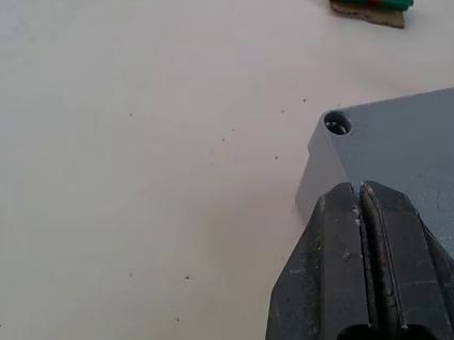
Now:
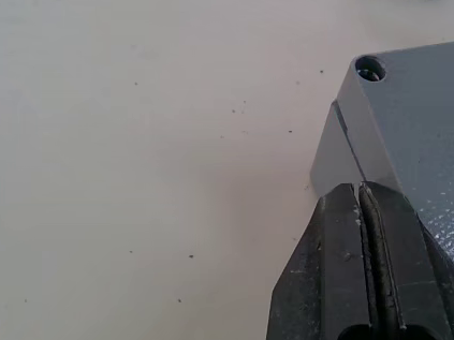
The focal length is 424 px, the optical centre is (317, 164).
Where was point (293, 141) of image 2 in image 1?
[278, 168]
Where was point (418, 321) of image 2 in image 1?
on the gripper
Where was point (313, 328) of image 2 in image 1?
on the gripper
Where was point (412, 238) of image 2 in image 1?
on the gripper
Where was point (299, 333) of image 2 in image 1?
on the gripper
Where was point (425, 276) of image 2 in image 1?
on the gripper
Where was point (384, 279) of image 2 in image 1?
on the gripper
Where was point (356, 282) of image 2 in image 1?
on the gripper
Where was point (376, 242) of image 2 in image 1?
on the gripper
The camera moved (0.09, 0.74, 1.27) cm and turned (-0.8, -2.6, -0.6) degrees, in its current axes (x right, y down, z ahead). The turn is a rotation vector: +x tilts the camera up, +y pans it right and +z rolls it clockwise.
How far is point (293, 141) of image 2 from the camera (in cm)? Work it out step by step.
In image 1: (278, 168)
Lens distortion: small
With the camera's turn undone = (278, 168) rotated by (0.8, 2.6, 0.6) degrees = (297, 162)
Disparity in y = 162 - 141 = 21 px
Pixels from centre = 162 - 164 = -2 px
Depth = (focal length * move down - pixels from centre * move ahead) / disparity = (424 * 0.74 - (-2) * 1.27) / 21 = (313.76 - (-2.54)) / 21 = 316.3 / 21 = 15.1 cm
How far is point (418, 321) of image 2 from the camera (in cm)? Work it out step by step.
In image 1: it moves with the camera, so can't triangulate
Estimated depth: about 5.8 cm
